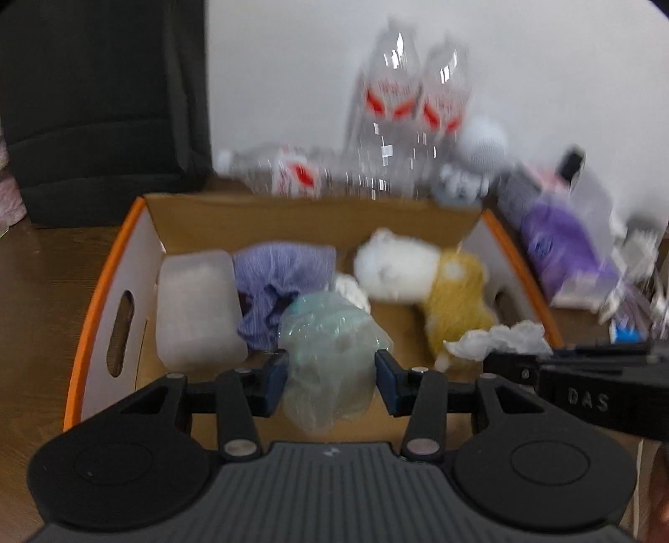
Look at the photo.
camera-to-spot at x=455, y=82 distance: 27.8 cm
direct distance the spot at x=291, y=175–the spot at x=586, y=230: 35.1 cm
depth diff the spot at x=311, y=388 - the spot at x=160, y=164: -11.8 cm
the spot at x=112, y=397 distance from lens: 15.6 cm
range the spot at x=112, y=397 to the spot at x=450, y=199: 43.4 cm
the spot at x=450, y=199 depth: 40.0 cm
